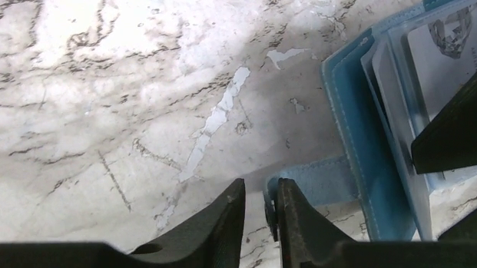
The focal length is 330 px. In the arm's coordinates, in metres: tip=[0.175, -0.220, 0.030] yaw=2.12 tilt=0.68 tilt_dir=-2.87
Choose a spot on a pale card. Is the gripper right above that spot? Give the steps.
Pale card: at (456, 36)
Spot straight below the gripper: (253, 170)
Error right in the picture ≈ 0.099 m
Error up in the picture ≈ 0.066 m
Picture right, in the arm's axes = (cos(yaw), sin(yaw)) = (cos(2.12), sin(2.12)) = (-0.522, 0.853)
Picture up, in the arm's axes = (-sin(yaw), cos(yaw)) = (-0.853, -0.522)
Move = error right × picture right + error up × picture up = 0.099 × (-0.522, 0.853) + 0.066 × (-0.853, -0.522) = (-0.108, 0.050) m
New position = tip + move = (0.175, -0.220) + (-0.108, 0.050) = (0.067, -0.170) m
Distance to move = √((-0.108)² + 0.050²) = 0.119 m
Lined up (within 0.02 m)? 0.119 ≥ 0.02, so no
